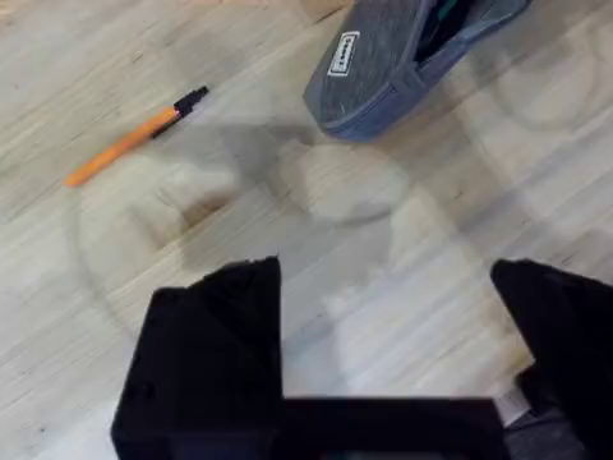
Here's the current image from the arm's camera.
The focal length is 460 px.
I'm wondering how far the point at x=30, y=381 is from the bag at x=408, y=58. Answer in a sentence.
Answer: distance from the bag at x=408, y=58 to the point at x=30, y=381 is roughly 416 millimeters
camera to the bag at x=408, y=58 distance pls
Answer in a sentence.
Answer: The bag at x=408, y=58 appears at a camera distance of 347 millimeters.
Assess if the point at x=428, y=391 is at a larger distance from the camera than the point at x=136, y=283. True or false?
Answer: true
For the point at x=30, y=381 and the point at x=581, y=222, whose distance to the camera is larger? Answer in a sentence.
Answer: Looking at the point at x=30, y=381 and the point at x=581, y=222, the one further back is the point at x=581, y=222.
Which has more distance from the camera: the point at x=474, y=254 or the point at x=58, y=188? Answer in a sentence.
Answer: Out of the point at x=58, y=188 and the point at x=474, y=254, the one further from the camera is the point at x=474, y=254.
